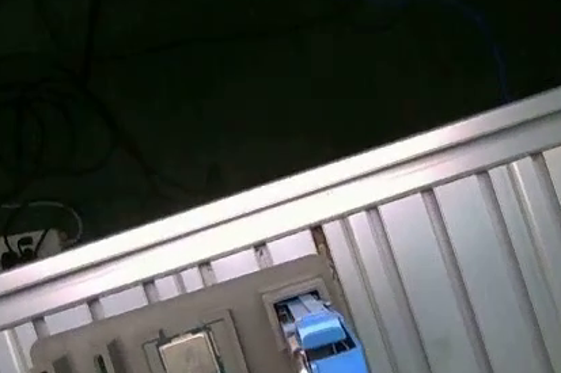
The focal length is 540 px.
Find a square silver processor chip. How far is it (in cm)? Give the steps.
Pixel: (188, 354)
Endpoints: (166, 368), (213, 352)
Size in the image = √((213 - 166)² + (368 - 352)²) = 50 px
True size ≈ 3.2 cm
Distance = focal length · true size / size in the image = 540 · 3.2 / 50 = 34.6 cm
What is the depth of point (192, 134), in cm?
120.0
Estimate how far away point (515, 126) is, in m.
0.37
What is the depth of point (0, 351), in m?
0.36
